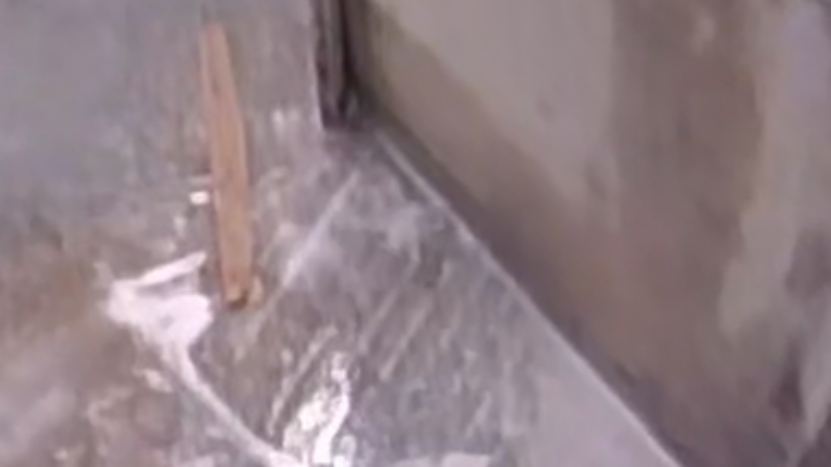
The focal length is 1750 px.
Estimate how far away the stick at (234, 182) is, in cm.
161.7
